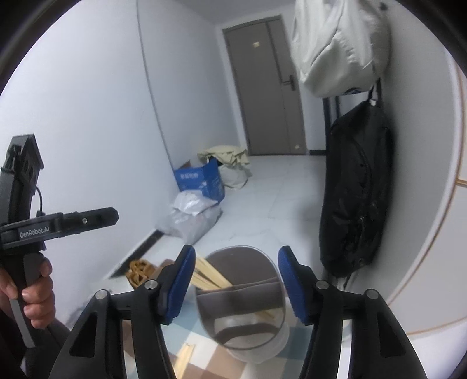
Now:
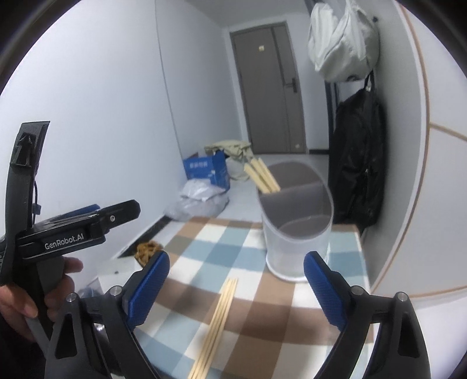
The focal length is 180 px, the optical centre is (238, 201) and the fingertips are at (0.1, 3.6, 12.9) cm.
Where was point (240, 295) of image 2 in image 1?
[195, 362]
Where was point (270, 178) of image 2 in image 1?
[215, 274]
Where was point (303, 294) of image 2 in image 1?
[250, 375]
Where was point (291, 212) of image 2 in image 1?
[235, 308]
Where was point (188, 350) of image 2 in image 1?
out of view
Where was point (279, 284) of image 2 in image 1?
[230, 361]
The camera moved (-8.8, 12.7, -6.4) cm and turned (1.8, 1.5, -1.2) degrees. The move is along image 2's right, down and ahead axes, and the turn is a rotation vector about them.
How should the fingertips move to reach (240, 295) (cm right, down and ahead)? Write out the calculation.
Same point in image 1: (195, 362)
Lens distortion: too large to triangulate
Estimated depth ≈ 25.8 cm
Right of the camera ≈ 0.4 cm
Down from the camera ≈ 14.9 cm
Offset = (right, down, depth) − fingertips = (0.4, 14.9, 25.8) − (0.1, 3.6, 12.9) = (0.3, 11.3, 12.9) cm
Between the fingers? no
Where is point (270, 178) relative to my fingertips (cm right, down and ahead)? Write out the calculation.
Same point in image 1: (215, 274)
Lens distortion: small
Corrected for the turn = (215, 274) rotated by (-1.8, -1.5, 1.2) degrees = (208, 280)
Parallax in y = 280 − 178 = 102 px
Pixels from centre = 280 − 201 = 79 px
Depth = (focal length × move down − pixels from centre × move ahead) / parallax = (180 × 12.7 − 79 × (-6.4)) / 102 = (2286 − (-505.6)) / 102 = 2791.6 / 102 = 27.4 cm
Right of the camera ≈ 5.1 cm
Down from the camera ≈ -3.6 cm
Offset = (right, down, depth) − fingertips = (5.1, -3.6, 27.4) − (0.1, 3.6, 12.9) = (5.0, -7.2, 14.5) cm
Between the fingers? no
